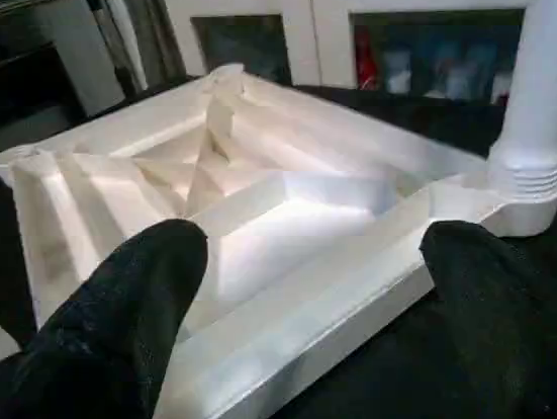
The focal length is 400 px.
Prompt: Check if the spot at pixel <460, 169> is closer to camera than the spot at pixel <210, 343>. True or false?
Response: false

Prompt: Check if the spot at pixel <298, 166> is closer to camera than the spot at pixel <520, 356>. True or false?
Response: false

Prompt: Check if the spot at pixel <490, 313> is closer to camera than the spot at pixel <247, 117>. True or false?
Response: true

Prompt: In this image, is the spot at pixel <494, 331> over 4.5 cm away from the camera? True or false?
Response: true

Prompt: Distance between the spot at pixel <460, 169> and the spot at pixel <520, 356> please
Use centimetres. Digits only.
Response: 30.3

